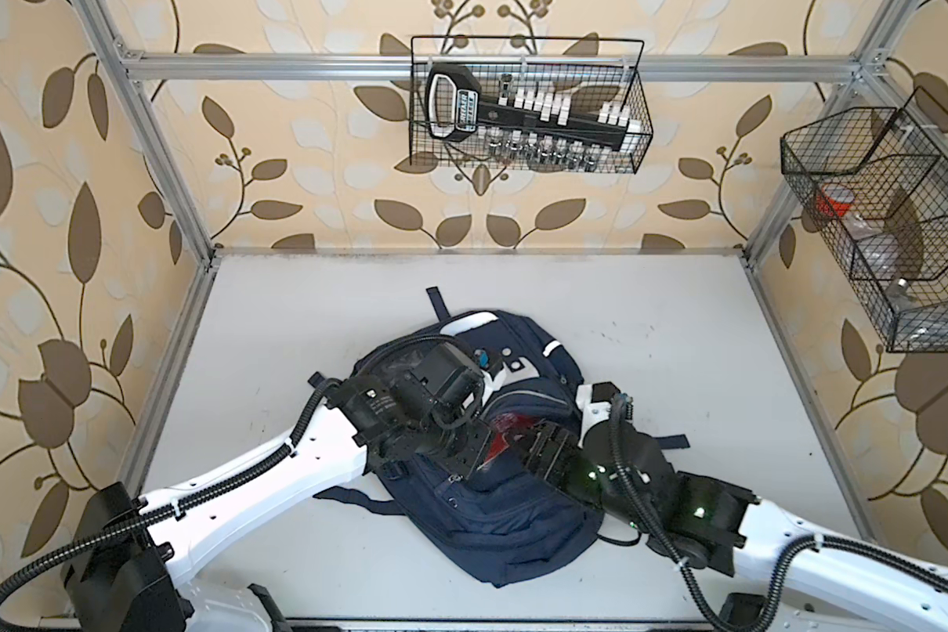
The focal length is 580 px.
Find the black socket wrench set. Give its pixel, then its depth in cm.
(504, 117), 86.5 cm
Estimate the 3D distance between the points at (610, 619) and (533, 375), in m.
0.36
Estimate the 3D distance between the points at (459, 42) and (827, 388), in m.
0.90
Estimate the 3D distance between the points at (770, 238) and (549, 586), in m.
0.86
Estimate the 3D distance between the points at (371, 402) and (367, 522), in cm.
40.0
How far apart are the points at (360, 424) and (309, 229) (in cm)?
77.1
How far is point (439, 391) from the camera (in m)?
0.58
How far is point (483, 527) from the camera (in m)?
0.77
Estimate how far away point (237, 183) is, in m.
1.14
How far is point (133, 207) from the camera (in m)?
1.03
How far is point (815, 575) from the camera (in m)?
0.49
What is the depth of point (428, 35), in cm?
90.6
